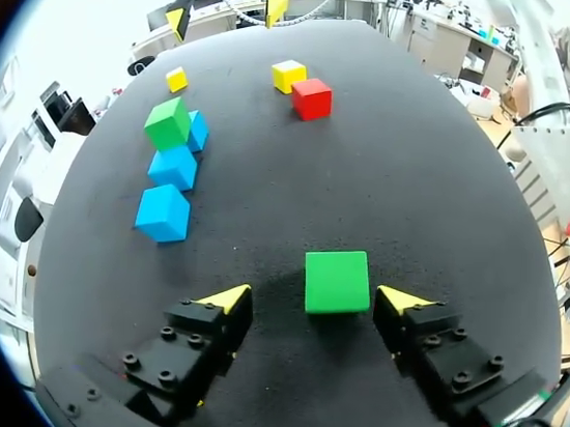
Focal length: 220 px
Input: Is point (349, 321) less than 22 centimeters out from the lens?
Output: Yes.
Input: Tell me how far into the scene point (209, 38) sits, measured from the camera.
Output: It's about 47.9 centimeters away.
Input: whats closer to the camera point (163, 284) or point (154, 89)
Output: The nearer one is point (163, 284).
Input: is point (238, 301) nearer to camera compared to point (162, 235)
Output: Yes.
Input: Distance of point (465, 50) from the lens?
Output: Approximately 95.7 centimeters.
